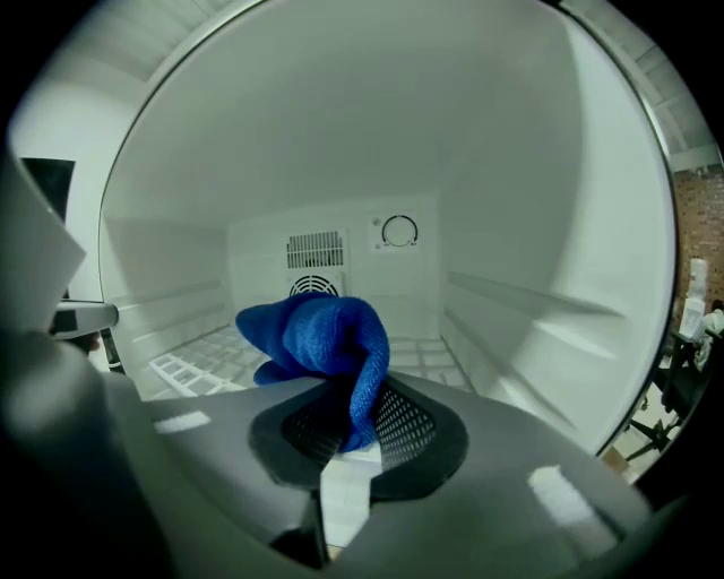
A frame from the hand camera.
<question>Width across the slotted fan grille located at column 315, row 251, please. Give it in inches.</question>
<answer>2.0 in</answer>
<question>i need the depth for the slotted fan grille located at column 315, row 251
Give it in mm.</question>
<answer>236 mm</answer>
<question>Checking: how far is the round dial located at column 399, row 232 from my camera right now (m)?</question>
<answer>0.211 m</answer>
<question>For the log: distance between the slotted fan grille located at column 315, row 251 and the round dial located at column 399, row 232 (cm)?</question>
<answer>12.0 cm</answer>
